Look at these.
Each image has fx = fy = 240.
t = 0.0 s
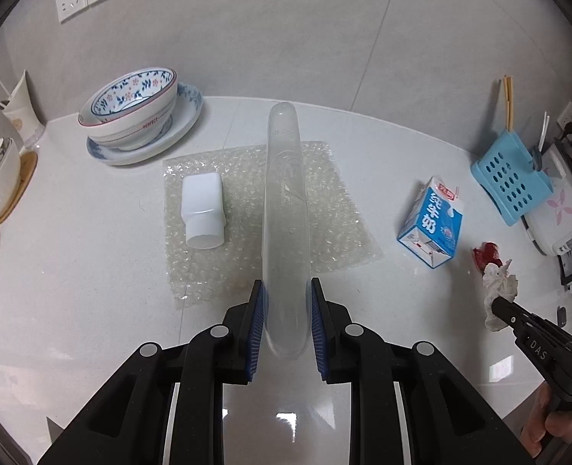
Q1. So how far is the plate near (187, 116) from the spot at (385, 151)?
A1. Around 306 millimeters

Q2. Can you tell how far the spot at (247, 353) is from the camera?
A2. Around 70 millimeters

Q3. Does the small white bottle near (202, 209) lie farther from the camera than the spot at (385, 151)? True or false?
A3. False

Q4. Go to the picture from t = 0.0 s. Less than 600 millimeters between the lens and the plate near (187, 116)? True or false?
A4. True

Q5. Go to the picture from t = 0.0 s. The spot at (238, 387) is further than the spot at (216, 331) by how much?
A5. Around 98 millimeters

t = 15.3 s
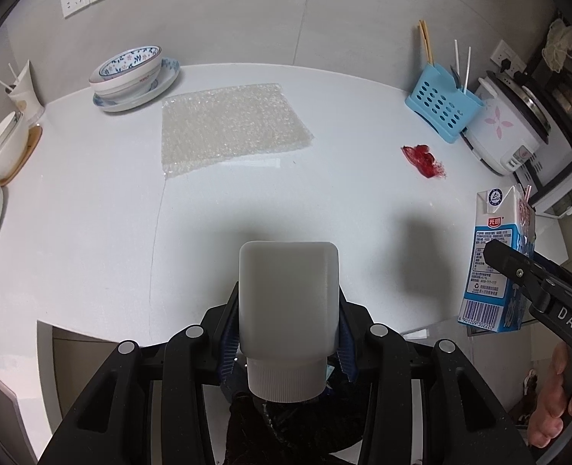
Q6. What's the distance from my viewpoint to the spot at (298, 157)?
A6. Around 317 millimeters

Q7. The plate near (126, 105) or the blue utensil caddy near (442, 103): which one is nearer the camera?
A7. The plate

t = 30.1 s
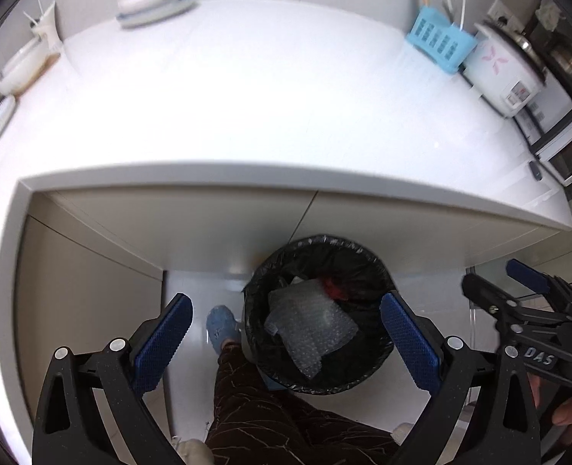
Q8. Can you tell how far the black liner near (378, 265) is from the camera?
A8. Around 407 millimeters

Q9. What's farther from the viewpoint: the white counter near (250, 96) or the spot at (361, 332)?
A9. The spot at (361, 332)

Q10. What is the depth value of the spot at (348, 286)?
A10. Around 502 millimeters

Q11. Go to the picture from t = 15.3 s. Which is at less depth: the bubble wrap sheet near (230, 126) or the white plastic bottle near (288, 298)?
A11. The white plastic bottle

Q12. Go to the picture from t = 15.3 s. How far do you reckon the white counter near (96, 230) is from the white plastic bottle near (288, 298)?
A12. Around 287 millimeters

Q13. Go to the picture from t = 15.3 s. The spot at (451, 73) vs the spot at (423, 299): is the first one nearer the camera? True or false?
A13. False

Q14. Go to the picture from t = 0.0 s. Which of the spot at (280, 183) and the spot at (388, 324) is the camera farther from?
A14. The spot at (388, 324)

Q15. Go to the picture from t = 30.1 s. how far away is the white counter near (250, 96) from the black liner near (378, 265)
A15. Around 349 millimeters

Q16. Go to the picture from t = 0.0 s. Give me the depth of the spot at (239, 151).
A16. Around 287 millimeters

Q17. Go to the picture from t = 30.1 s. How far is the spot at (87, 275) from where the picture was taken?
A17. Around 355 millimeters

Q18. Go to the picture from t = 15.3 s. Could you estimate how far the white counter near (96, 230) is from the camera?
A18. Around 230 millimeters

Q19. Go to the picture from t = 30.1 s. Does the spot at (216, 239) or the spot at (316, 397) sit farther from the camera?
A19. The spot at (316, 397)

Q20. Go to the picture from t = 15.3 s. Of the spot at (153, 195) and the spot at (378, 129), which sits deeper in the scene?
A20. The spot at (378, 129)

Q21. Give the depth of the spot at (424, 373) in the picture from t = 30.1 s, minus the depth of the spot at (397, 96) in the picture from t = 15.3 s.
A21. -402 millimeters

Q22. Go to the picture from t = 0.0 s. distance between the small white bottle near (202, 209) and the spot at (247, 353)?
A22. Around 156 millimeters

